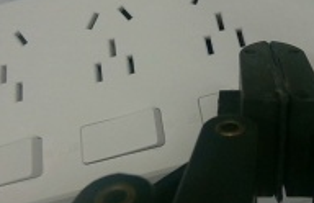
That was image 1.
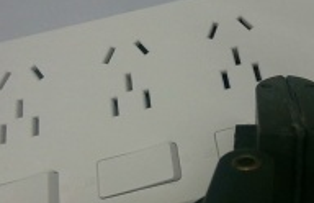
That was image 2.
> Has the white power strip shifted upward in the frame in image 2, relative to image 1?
no
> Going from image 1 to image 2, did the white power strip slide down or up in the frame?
down
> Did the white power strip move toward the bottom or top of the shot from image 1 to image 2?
bottom
